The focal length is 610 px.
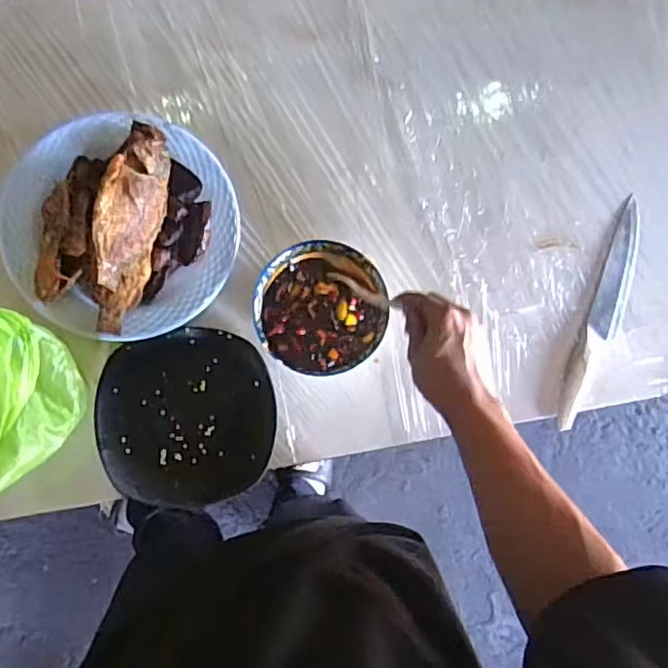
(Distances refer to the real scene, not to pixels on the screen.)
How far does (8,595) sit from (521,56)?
1.424 m

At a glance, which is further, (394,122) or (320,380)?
(394,122)

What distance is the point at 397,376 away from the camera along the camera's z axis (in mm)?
731

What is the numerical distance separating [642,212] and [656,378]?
0.690 feet

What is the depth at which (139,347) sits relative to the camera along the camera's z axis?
2.227 feet

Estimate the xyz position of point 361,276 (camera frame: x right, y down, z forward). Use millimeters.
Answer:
(31, -65, 692)

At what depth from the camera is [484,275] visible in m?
0.748

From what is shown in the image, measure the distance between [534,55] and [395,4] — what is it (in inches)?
7.29

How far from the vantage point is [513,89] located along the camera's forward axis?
0.764m

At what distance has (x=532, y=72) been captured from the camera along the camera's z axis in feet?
2.510

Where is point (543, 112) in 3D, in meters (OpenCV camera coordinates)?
(0.263, -0.279, 0.771)

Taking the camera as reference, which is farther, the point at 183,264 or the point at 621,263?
the point at 621,263

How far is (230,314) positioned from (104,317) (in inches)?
5.30

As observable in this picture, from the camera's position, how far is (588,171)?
0.779 meters

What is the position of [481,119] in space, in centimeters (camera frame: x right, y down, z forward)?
(18.1, -26.4, 75.6)

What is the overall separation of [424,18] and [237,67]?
244mm

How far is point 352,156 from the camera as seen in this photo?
0.748 meters

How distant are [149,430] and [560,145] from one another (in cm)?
60.8

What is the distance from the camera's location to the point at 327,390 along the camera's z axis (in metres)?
0.681

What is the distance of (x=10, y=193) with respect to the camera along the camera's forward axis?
661 mm
